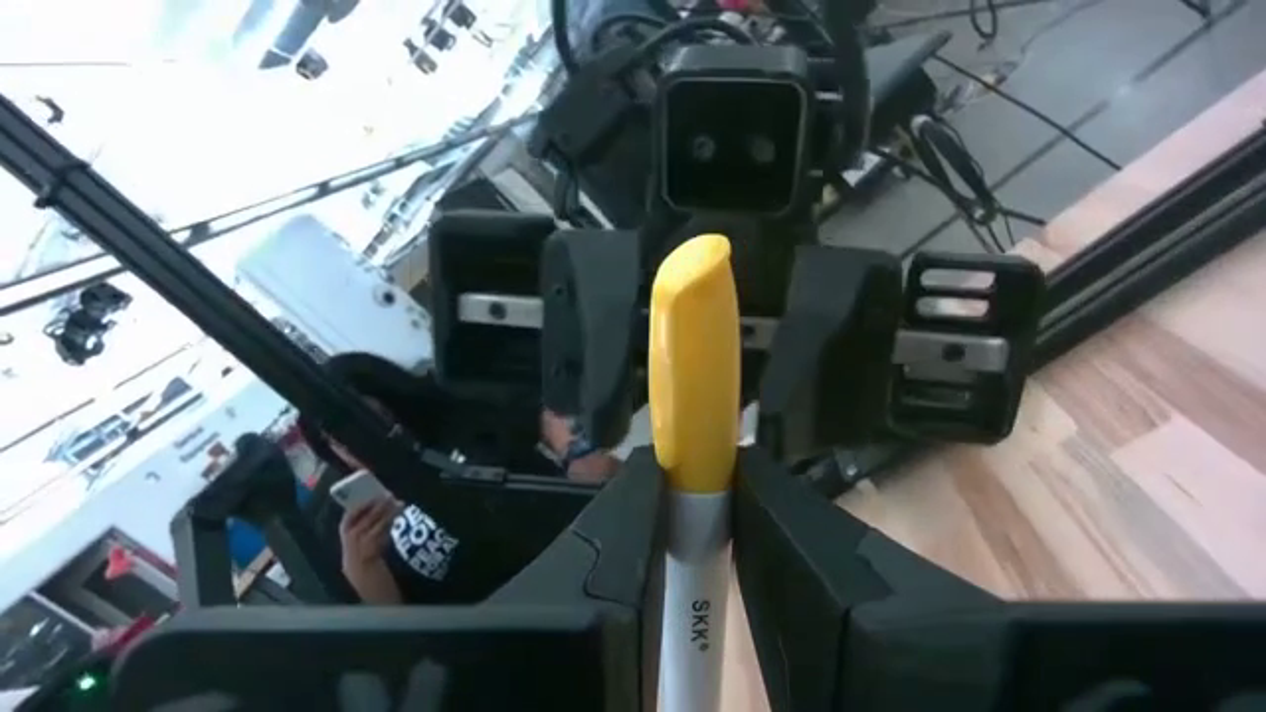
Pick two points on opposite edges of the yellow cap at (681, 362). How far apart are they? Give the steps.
Physical span ~ 1.3 cm
Opposite edges: (649, 362), (738, 362)
Apparent span = 738 - 649 = 89 px
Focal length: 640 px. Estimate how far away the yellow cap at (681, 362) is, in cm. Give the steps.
Depth = focal length * physical span / apparent span = 640 * 1.3 / 89 = 9.3 cm
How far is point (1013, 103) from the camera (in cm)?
293.3
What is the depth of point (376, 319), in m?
3.915
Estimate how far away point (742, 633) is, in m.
0.508
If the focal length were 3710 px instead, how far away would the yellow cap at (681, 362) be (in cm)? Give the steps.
Depth = focal length * physical span / apparent span = 3710 * 1.3 / 89 = 54.2 cm
